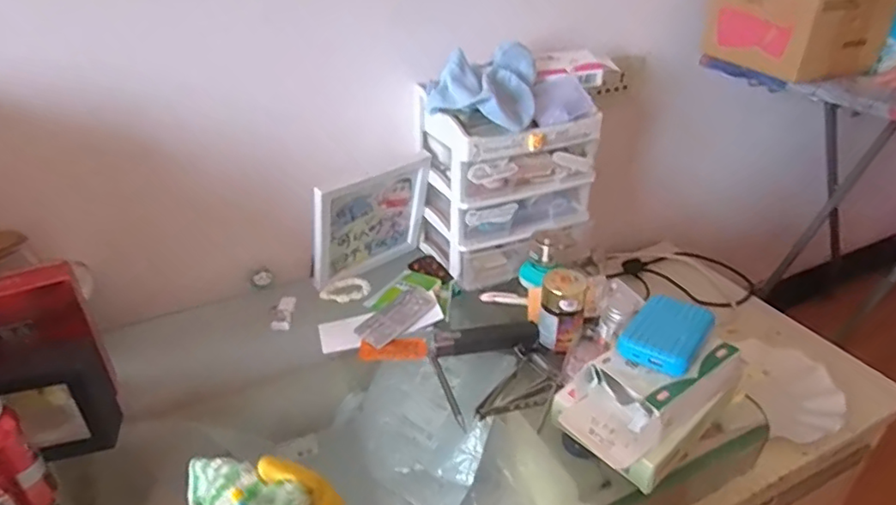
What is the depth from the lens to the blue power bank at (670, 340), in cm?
55.3
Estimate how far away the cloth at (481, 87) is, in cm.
71.1
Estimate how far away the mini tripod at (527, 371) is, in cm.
62.6
